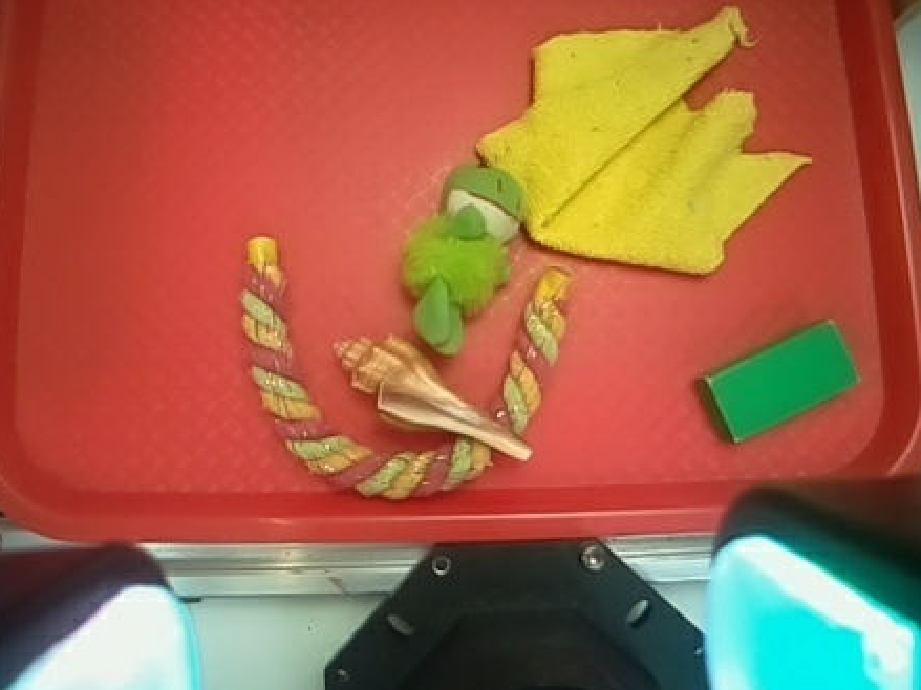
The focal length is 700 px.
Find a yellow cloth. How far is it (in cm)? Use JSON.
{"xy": [640, 154], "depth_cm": 29.8}
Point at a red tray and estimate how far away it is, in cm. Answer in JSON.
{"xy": [139, 7], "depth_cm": 30.1}
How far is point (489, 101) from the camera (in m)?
0.302
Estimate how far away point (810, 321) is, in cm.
30.2
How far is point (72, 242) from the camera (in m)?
0.289
